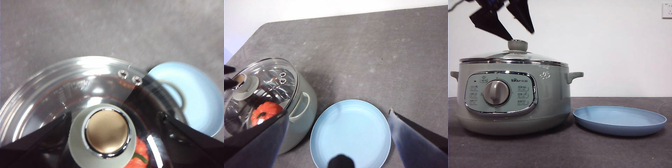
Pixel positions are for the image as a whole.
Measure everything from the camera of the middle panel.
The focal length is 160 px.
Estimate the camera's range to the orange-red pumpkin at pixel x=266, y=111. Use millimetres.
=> 398 millimetres
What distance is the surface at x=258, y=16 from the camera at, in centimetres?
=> 97 centimetres
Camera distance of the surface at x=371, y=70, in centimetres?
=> 51 centimetres
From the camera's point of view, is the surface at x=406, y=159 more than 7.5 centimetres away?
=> yes
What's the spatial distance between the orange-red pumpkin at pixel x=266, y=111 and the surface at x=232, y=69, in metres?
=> 0.14 metres
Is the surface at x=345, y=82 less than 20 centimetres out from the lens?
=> no
